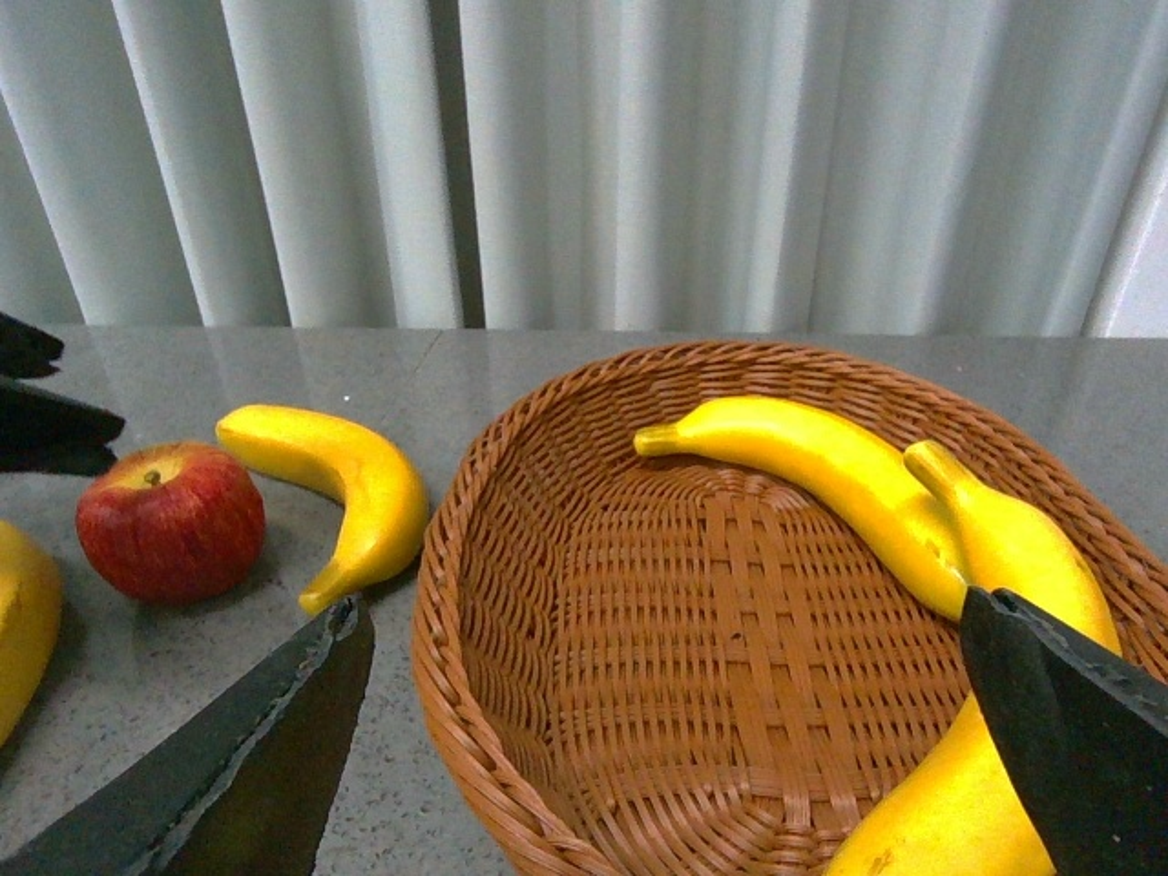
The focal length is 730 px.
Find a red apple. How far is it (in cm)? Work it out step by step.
Location: (172, 521)
Edge pixels: (152, 448), (191, 600)
Apparent size = √((191 - 152)² + (600 - 448)²) = 157 px
Physical size ≈ 7.0 cm
Depth = focal length × physical size / apparent size = 730 × 7.0 / 157 = 32.5 cm
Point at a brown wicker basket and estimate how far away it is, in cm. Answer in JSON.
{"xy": [676, 674], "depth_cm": 28.0}
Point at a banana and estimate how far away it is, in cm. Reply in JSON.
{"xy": [318, 451], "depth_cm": 38.6}
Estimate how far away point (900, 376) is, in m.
0.380
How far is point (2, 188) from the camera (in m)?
0.615
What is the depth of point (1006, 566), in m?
0.257
